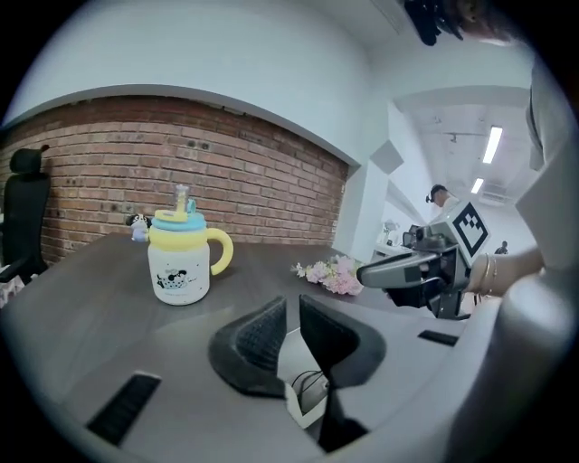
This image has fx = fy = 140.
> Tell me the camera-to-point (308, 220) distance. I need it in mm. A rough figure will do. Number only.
983
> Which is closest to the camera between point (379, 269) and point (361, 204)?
point (379, 269)
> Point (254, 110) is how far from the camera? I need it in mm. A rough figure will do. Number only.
547
